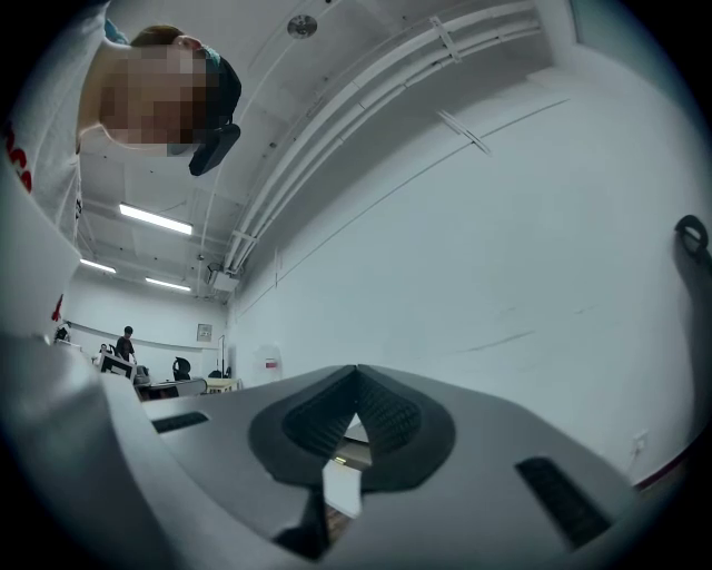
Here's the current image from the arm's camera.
**Tell me how far into the scene the spot at pixel (443,143) sits, measured from the camera.**
2.8 feet

**Need to know if the spot at pixel (401,341) is further from the camera than the spot at pixel (394,161).**
no

**Calculate the distance from the spot at pixel (240,257) to the spot at pixel (401,341).**
8.1 feet

**Along the viewing direction, how far away is the spot at pixel (240,257)?**
7.1 feet

**What's the depth of the spot at pixel (374,164) in this frame?**
4.1 feet

**So how far is the spot at pixel (373,172) from the spot at pixel (309,164)?**
1.9 feet

**For this image, determine the depth of the spot at pixel (309,164).**
4.2 feet

